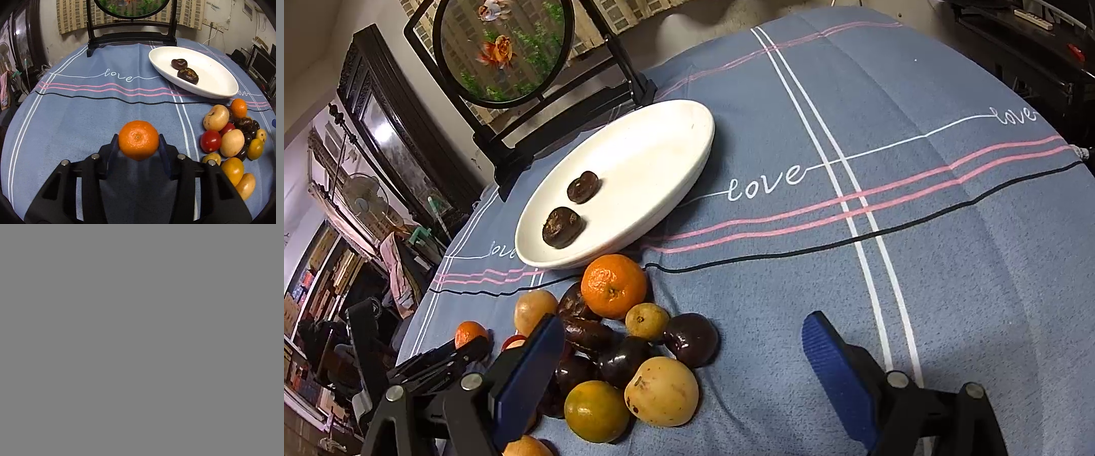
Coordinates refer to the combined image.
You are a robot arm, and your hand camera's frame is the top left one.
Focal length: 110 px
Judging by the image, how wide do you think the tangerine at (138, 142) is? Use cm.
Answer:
4.3 centimeters.
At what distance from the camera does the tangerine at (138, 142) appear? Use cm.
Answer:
9.9 centimeters.
